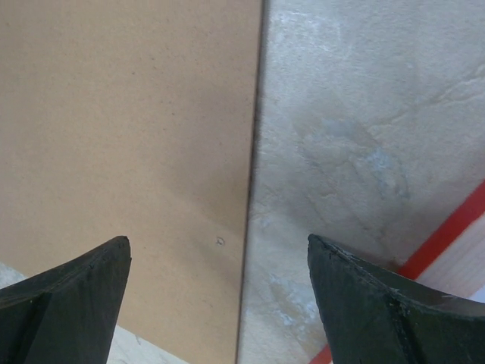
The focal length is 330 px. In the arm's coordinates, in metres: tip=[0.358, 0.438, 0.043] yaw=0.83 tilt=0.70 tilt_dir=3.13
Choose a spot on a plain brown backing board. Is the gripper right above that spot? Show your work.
Plain brown backing board: at (89, 94)
Spot straight below the gripper: (238, 227)
Offset right in the picture ~ -0.093 m
Offset up in the picture ~ 0.063 m
Picture right, in the arm's axes = (cos(yaw), sin(yaw)) = (cos(0.83), sin(0.83)) = (0.675, 0.738)
Picture up, in the arm's axes = (-sin(yaw), cos(yaw)) = (-0.738, 0.675)
Move = offset right * picture right + offset up * picture up = -0.093 * (0.675, 0.738) + 0.063 * (-0.738, 0.675) = (-0.109, -0.026) m
Goal = tip + move = (0.358, 0.438) + (-0.109, -0.026) = (0.249, 0.412) m
Distance to move = sqrt((-0.109)**2 + (-0.026)**2) = 0.112 m
Lined up (within 0.02 m)? 0.112 >= 0.02, so no
